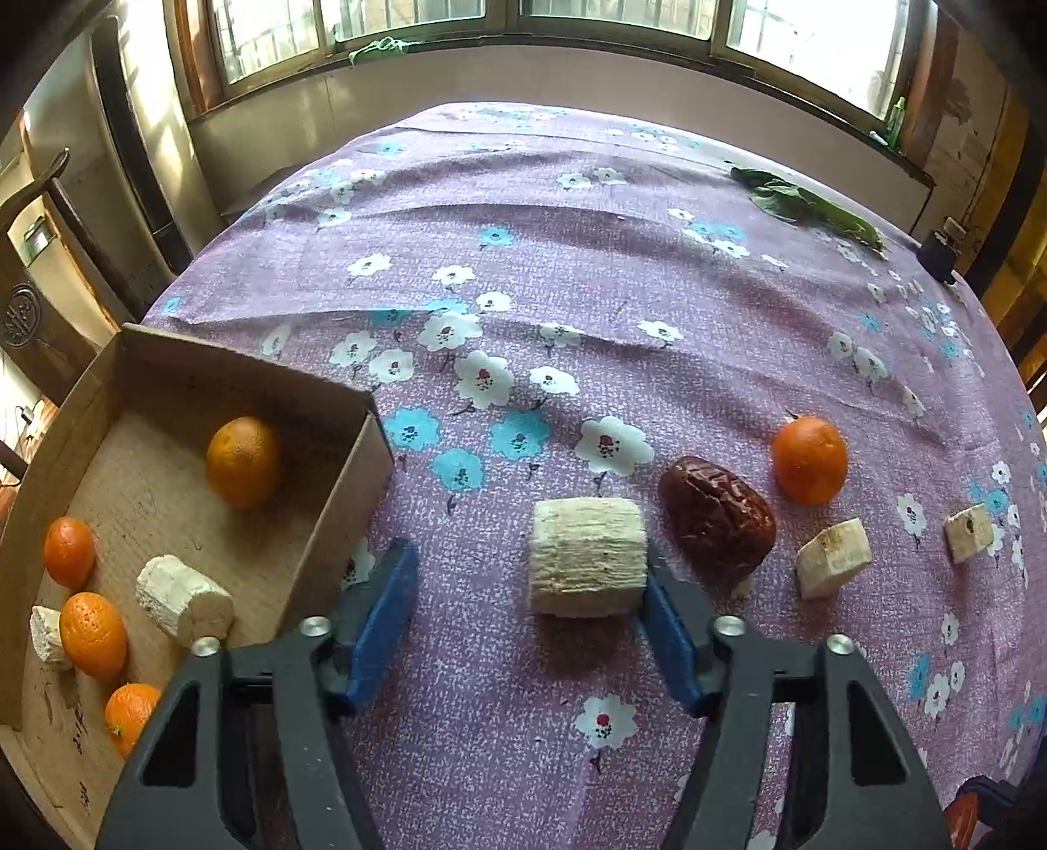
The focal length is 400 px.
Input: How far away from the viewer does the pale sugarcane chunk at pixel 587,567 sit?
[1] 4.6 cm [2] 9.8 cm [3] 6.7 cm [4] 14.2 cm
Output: 2
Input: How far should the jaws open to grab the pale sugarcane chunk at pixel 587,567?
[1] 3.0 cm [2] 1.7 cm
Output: 1
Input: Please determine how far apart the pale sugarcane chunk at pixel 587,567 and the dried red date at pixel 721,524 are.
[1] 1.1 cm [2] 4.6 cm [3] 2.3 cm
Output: 2
